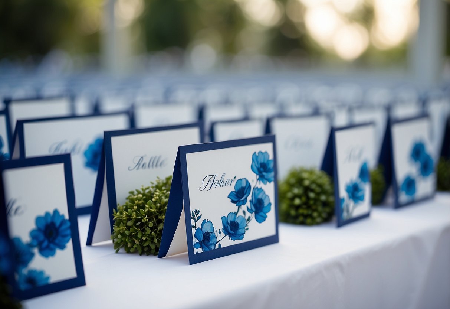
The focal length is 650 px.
The escort card at (222, 199) appears at a camera distance of 50 centimetres.
The image puts pixel (81, 184) at a depth of 59 centimetres.
The camera's distance to pixel (0, 137) is greater than its distance to pixel (114, 174) by 8 centimetres.
